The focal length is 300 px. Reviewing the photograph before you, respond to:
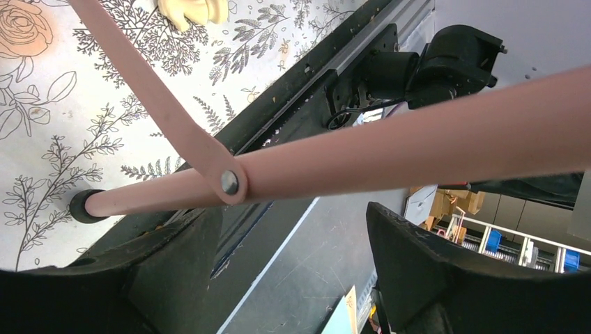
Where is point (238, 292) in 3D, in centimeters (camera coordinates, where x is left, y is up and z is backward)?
(6.0, -12.6, -30.7)

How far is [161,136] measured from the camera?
0.211 metres

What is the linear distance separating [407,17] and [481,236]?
156.40 inches

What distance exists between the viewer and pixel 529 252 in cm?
340.2

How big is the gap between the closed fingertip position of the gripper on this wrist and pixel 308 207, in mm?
232

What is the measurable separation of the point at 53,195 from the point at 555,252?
444.7 centimetres

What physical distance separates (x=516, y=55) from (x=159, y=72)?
66.4 cm

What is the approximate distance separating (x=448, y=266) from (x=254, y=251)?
10.28 inches

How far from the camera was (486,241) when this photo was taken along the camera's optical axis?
3.632 m

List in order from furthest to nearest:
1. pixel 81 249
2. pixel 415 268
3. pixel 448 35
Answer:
pixel 448 35 → pixel 81 249 → pixel 415 268

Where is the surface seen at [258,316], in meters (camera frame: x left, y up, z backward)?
(0.045, -0.169, -0.345)

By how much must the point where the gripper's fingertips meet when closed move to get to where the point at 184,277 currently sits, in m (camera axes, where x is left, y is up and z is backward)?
(0.035, -0.017, 0.050)

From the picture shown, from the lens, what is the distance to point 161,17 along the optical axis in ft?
0.634

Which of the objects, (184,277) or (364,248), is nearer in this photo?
(184,277)

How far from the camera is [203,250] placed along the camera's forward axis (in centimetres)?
11.8

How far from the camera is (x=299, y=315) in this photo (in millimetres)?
425

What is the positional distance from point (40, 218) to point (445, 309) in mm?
202

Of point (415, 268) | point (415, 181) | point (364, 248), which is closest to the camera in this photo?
point (415, 181)

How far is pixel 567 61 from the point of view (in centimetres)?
54.1

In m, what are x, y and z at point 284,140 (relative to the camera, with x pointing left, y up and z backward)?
(0.013, 0.031, -0.318)

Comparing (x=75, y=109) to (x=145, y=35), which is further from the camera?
(x=145, y=35)

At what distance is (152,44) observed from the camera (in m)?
0.192

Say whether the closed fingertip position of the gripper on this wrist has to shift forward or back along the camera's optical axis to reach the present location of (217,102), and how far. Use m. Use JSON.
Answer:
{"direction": "forward", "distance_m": 0.093}

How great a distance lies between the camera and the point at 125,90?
186 millimetres

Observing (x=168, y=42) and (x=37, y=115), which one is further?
(x=168, y=42)

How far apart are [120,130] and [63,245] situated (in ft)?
0.252

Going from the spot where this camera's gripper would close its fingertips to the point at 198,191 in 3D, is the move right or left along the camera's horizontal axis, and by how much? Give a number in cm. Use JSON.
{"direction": "left", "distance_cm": 2.9}
